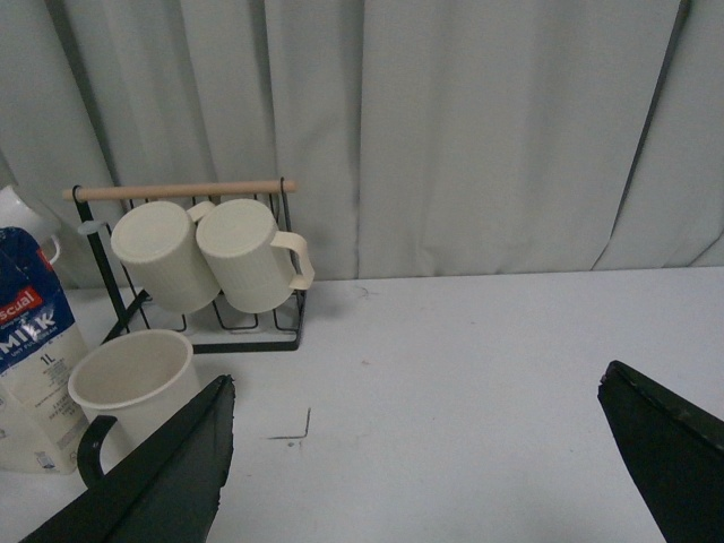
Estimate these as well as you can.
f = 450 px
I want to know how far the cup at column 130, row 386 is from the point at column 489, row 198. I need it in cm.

About 45.0 cm.

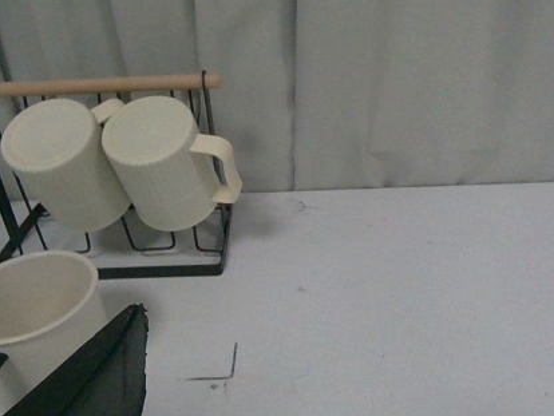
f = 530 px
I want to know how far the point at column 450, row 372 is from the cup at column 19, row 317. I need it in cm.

About 33.5 cm.

